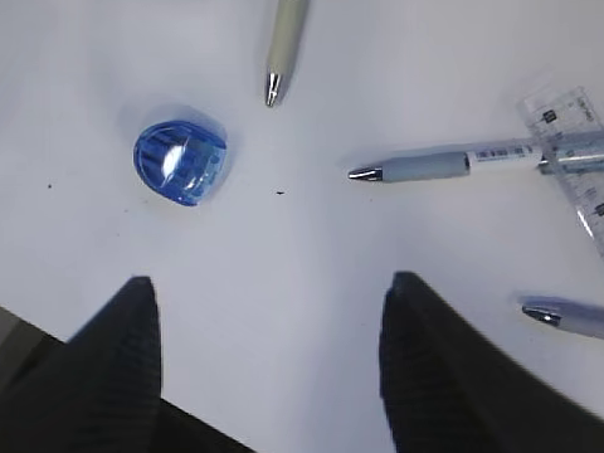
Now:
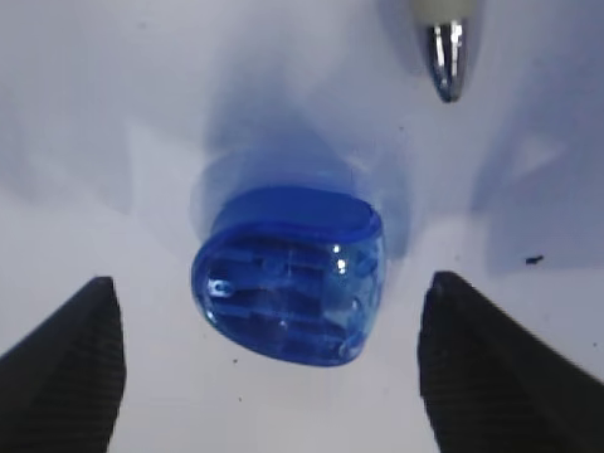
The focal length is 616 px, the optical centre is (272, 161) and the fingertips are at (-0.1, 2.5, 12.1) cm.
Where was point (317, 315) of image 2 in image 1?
[185, 177]
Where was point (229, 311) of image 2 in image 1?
[148, 164]
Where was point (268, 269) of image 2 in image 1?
[172, 149]
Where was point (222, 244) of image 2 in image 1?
[157, 128]
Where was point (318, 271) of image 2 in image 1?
[193, 156]
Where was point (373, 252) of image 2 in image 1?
[219, 154]
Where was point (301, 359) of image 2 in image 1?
[170, 193]
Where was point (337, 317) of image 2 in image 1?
[194, 180]
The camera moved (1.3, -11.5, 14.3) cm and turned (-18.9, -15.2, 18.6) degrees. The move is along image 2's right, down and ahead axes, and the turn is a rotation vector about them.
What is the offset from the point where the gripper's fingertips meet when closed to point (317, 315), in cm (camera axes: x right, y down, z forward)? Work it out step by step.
Same point in image 1: (185, 177)
Lens distortion: small
With the camera's turn undone = (185, 177) rotated by (18.9, 15.2, -18.6) degrees = (324, -28)
Disparity in y = -28 - 315 = -343 px
Pixels from centre = -28 - 161 = -189 px
Depth = (focal length · move down - pixels from centre · move ahead) / disparity = (616 · (-11.5) - (-189) · 14.3) / (-343) = (-7084 - (-2702.7)) / (-343) = -4381.3 / (-343) = 12.8 cm
Right of the camera = (x - centre x) · depth / focal length = (317 - 272) · 12.8 / 616 = 0.9 cm
Down from the camera = (y - centre y) · depth / focal length = (315 - 161) · 12.8 / 616 = 3.2 cm
Offset = (right, down, depth) - fingertips = (0.9, 3.2, 12.8) - (-0.1, 2.5, 12.1) = (1.0, 0.7, 0.7) cm
Is that point where the fingertips would close? yes
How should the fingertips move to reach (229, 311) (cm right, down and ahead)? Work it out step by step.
Same point in image 1: (148, 164)
Lens distortion: small
With the camera's turn undone = (148, 164) rotated by (18.9, 15.2, -18.6) degrees = (284, -28)
Disparity in y = -28 - 311 = -339 px
Pixels from centre = -28 - 161 = -189 px
Depth = (focal length · move down - pixels from centre · move ahead) / disparity = (616 · (-11.5) - (-189) · 14.3) / (-339) = (-7084 - (-2702.7)) / (-339) = -4381.3 / (-339) = 12.9 cm
Right of the camera = (x - centre x) · depth / focal length = (229 - 272) · 12.9 / 616 = -0.9 cm
Down from the camera = (y - centre y) · depth / focal length = (311 - 161) · 12.9 / 616 = 3.1 cm
Offset = (right, down, depth) - fingertips = (-0.9, 3.1, 12.9) - (-0.1, 2.5, 12.1) = (-0.8, 0.6, 0.8) cm
Is that point where the fingertips would close? yes
